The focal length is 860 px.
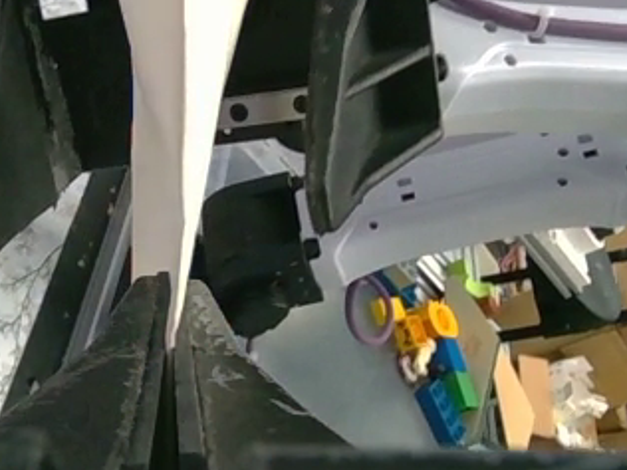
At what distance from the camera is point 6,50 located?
22.0 cm

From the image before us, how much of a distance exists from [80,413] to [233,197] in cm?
46.0

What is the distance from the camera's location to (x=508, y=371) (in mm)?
1121

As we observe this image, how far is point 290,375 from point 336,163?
0.580 m

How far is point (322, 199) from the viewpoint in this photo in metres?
0.176

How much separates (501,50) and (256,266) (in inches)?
7.92

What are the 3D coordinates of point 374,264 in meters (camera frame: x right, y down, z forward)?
(0.035, 0.018, 0.546)

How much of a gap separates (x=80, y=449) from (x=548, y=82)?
0.366m

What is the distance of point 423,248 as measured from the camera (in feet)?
1.779

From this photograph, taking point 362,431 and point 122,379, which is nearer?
point 122,379

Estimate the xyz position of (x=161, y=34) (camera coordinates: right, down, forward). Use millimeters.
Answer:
(-20, -27, 111)

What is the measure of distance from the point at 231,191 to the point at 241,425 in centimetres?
46.5

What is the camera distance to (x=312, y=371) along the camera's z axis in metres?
0.778

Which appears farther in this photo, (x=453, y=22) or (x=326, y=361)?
(x=326, y=361)

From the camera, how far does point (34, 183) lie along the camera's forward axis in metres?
0.229

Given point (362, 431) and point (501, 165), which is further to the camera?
point (362, 431)

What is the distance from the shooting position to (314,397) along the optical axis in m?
0.760

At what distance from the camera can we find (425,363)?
0.945 m

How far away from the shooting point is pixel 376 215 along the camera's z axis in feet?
1.732

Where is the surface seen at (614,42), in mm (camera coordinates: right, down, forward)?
(141, -93, 428)

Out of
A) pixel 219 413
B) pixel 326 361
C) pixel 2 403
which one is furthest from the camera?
pixel 326 361

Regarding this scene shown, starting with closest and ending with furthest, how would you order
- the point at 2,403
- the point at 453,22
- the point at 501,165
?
the point at 453,22, the point at 2,403, the point at 501,165

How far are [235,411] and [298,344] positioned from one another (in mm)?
691
